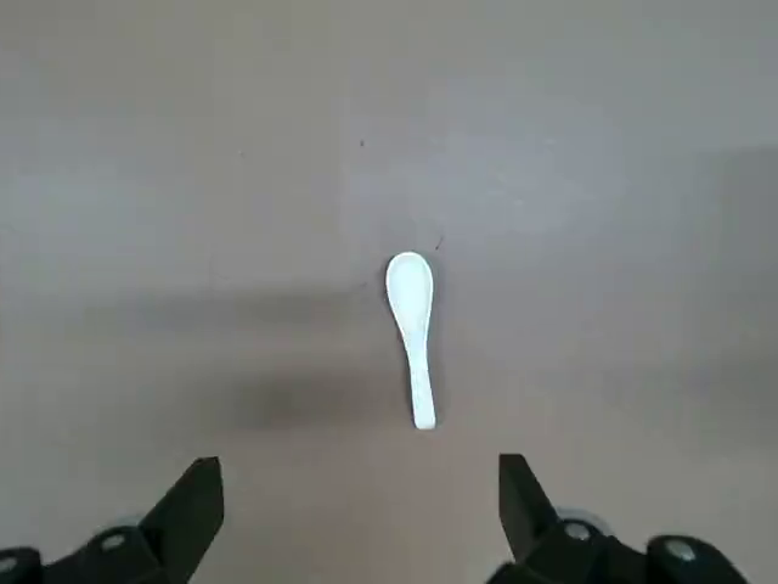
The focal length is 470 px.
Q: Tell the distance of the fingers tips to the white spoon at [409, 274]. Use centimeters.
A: 21.4
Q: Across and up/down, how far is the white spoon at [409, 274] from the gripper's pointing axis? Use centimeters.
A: 2.2 to the right, 4.6 up
